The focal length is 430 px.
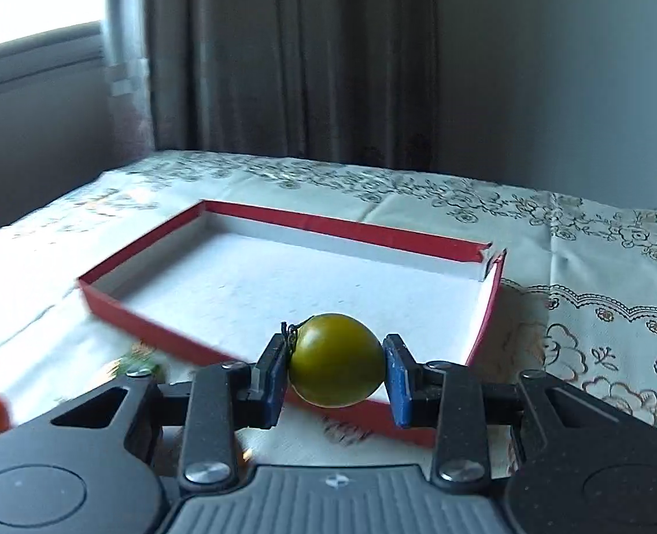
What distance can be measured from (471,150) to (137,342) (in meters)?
1.140

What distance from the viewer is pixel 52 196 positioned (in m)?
0.844

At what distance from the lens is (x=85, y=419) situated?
0.247ft

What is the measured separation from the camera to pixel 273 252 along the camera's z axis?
1.397ft

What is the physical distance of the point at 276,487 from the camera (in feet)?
0.183

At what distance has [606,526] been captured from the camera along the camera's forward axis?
4.0 centimetres

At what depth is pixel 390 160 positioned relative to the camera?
1261mm

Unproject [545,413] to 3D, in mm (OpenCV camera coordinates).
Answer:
(41, 29, 72)

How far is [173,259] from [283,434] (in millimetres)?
241

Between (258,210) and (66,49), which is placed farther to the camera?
(66,49)

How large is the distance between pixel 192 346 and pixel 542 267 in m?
0.319

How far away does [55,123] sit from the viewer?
2.601 feet

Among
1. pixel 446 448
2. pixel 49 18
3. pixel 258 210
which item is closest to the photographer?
pixel 446 448

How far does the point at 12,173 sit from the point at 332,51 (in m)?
0.797

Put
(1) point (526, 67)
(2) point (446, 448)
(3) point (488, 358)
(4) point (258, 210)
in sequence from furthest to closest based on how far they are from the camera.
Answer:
(1) point (526, 67) → (4) point (258, 210) → (3) point (488, 358) → (2) point (446, 448)

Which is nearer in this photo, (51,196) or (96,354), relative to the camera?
(96,354)

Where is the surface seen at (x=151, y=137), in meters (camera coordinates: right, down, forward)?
(-0.354, -0.252, 0.784)

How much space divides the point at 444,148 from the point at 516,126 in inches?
10.39

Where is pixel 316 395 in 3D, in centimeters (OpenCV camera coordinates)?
(-0.4, 3.9, 12.8)

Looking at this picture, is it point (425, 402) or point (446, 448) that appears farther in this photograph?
point (425, 402)

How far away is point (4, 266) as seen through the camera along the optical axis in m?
0.422

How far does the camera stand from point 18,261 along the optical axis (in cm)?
43.2

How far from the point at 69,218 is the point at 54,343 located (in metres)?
0.289
